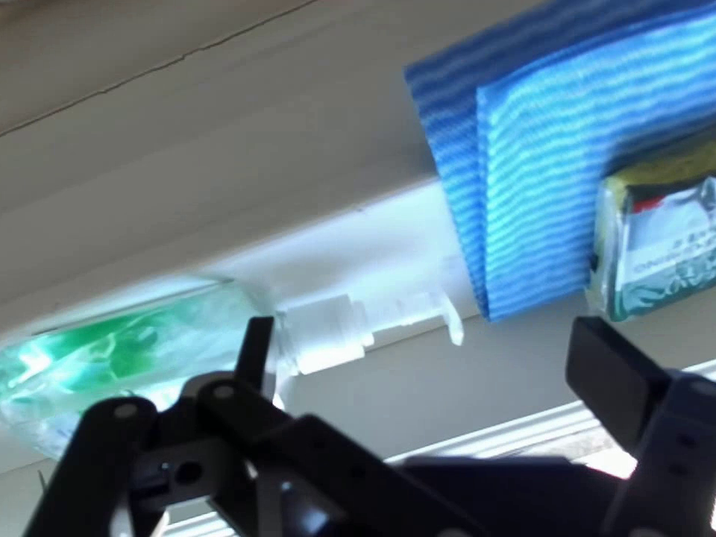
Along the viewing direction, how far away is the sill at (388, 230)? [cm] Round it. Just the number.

21

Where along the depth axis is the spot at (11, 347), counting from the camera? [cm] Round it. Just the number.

21

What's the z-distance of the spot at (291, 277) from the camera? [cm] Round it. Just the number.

22

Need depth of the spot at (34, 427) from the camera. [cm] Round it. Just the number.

21

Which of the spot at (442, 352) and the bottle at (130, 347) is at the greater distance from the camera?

spot at (442, 352)

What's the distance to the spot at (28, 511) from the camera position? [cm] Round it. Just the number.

27

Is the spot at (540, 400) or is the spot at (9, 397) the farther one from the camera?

spot at (540, 400)

